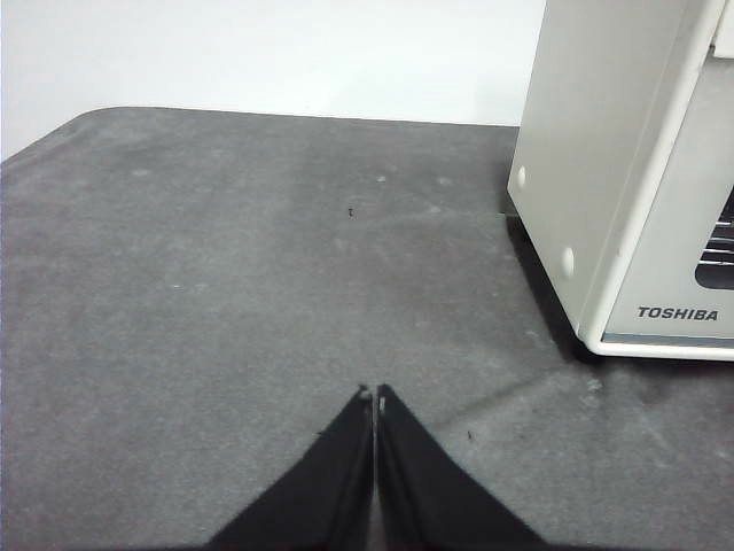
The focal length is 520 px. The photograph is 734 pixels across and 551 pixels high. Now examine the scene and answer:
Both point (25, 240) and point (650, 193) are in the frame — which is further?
point (25, 240)

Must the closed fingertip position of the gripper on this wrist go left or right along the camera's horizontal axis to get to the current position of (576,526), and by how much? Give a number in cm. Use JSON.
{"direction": "right", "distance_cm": 8.5}

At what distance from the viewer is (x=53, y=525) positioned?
0.214m

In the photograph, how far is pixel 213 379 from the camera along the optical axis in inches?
11.24

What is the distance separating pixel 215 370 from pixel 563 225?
0.218 m

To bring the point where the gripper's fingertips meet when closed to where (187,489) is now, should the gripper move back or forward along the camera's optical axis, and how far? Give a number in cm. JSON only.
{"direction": "forward", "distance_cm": 10.7}

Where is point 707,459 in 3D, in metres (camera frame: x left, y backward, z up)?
(-0.161, -0.254, -0.089)

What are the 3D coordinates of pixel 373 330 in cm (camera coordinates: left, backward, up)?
(0.1, -32.7, -3.4)

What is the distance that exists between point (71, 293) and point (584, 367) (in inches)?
12.91

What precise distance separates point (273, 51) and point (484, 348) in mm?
495

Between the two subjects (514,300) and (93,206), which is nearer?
(514,300)

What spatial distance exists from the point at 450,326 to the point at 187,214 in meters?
0.252

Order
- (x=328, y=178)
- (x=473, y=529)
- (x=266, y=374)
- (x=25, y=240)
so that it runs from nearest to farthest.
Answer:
(x=473, y=529)
(x=266, y=374)
(x=25, y=240)
(x=328, y=178)

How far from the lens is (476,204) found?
48.7 centimetres

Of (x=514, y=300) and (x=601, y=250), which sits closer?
(x=601, y=250)

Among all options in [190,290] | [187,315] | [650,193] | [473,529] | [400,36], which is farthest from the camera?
[400,36]

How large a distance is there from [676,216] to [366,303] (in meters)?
0.188

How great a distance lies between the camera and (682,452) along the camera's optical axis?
25.8 cm

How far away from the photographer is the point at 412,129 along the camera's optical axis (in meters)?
0.673

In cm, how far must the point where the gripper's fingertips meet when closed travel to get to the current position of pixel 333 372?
17.4

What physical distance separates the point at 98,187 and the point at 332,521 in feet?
1.621

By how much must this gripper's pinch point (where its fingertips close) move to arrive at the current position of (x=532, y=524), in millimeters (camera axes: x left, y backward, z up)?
(-66, -100, -76)

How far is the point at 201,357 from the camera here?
0.984 ft

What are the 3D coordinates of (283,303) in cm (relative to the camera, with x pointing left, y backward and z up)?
(6.1, -34.6, -1.8)

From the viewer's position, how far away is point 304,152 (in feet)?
1.916

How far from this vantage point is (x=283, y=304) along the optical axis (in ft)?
1.132

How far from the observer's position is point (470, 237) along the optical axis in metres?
0.435
